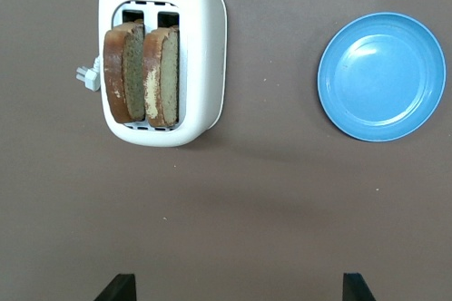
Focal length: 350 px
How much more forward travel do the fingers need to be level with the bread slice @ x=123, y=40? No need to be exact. about 0.20 m
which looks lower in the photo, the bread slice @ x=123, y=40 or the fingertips the fingertips
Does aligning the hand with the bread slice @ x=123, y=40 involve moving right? nope
